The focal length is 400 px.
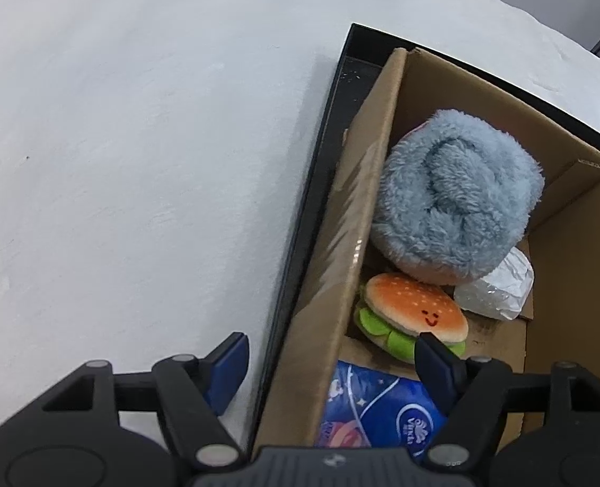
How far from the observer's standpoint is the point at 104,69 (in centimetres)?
24.7

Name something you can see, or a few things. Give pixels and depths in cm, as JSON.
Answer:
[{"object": "plush hamburger", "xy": [409, 310], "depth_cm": 16.2}, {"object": "white tablecloth", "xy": [99, 131], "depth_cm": 22.3}, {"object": "cardboard box", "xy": [582, 285], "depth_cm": 17.8}, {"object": "fluffy grey-blue plush", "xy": [454, 206], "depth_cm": 15.7}, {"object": "blue packet", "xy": [381, 414], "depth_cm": 15.2}, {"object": "crumpled white wrapper", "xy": [497, 288], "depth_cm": 18.2}]

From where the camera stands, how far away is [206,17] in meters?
0.295

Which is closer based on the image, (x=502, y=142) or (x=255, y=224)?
(x=502, y=142)

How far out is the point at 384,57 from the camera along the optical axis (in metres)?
0.287

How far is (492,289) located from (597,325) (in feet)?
0.207

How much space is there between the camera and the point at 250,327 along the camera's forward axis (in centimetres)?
19.2

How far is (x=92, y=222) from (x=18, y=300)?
61 mm

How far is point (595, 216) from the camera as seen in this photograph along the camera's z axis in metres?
0.177

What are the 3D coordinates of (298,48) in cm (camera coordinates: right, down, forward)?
(-0.4, -15.9, 29.7)

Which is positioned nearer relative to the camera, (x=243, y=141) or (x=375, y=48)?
(x=243, y=141)

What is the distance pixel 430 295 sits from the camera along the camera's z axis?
0.569ft

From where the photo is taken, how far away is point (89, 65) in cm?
24.6

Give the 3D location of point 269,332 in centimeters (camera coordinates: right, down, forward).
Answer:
(-1.5, 4.4, 19.4)

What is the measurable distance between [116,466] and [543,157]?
0.224 meters

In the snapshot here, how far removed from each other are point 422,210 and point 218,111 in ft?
0.509

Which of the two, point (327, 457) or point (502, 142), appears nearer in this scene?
point (327, 457)

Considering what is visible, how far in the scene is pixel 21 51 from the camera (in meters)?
0.241
